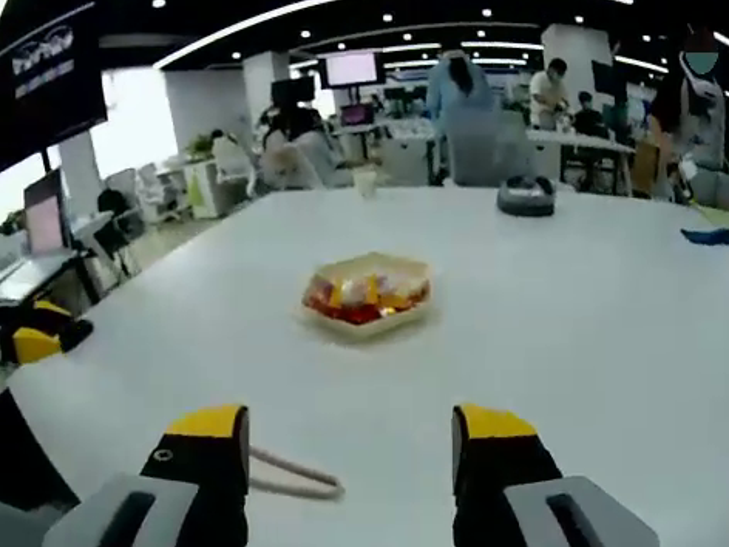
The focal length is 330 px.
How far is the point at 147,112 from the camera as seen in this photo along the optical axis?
3.995 meters

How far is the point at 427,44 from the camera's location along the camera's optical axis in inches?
189.40

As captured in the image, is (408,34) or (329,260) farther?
(408,34)

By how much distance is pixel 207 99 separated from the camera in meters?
5.082

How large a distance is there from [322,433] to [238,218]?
88.4cm

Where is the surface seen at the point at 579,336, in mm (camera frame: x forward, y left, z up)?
(380, -301, -91)

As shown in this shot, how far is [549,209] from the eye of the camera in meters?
0.768

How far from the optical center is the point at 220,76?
17.114ft

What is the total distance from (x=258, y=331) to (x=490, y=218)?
0.622 metres

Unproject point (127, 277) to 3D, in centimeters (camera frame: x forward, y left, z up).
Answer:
(212.4, 189.3, -5.6)

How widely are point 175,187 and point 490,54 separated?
5.975m

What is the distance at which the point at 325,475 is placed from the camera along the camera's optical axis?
0.265 meters

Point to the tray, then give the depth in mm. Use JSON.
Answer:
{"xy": [368, 315], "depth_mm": 460}

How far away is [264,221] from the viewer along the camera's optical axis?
3.187 feet

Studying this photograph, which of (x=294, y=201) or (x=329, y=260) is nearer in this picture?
(x=329, y=260)

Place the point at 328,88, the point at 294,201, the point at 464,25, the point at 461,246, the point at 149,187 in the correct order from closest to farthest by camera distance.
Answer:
the point at 461,246 < the point at 294,201 < the point at 328,88 < the point at 149,187 < the point at 464,25

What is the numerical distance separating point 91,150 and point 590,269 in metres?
5.432

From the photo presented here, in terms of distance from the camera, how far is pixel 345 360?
41.0cm
